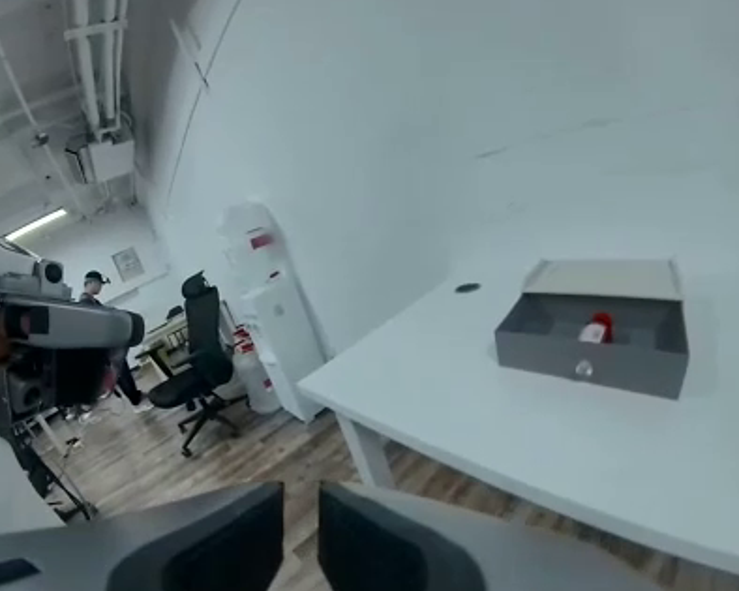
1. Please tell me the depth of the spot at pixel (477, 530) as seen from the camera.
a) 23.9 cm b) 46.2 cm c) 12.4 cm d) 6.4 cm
d) 6.4 cm
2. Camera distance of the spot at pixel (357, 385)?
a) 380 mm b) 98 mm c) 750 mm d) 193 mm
a) 380 mm
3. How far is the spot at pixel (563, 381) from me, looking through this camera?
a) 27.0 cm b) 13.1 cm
a) 27.0 cm
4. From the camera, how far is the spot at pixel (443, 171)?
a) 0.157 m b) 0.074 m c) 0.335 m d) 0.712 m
d) 0.712 m
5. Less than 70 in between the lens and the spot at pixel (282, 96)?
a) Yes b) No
a) Yes
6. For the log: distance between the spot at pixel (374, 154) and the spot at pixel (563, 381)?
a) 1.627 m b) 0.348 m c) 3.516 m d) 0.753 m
d) 0.753 m
